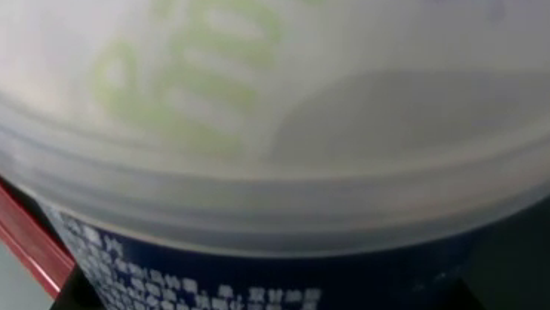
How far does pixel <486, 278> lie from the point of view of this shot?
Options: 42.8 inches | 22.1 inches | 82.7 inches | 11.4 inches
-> 11.4 inches
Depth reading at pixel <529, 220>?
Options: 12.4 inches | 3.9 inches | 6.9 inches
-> 12.4 inches
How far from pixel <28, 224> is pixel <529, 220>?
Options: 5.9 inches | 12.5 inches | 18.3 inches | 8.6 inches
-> 12.5 inches
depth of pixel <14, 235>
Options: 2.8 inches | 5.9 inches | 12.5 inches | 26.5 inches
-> 12.5 inches
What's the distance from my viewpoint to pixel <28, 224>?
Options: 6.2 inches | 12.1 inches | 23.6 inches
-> 12.1 inches
